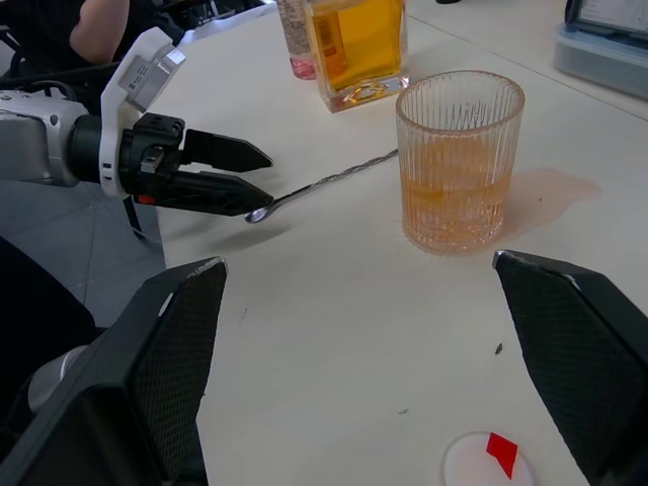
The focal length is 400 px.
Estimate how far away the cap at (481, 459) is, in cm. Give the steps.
Real span ≈ 3.4 cm
Endpoints: (443, 459), (524, 459)
Span in the image = 524 - 443 = 81 px
Depth = focal length · real span / span in the image = 400 · 3.4 / 81 = 16.8 cm
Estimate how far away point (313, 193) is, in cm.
33.0
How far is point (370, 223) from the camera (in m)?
0.296
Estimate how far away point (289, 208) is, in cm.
32.3
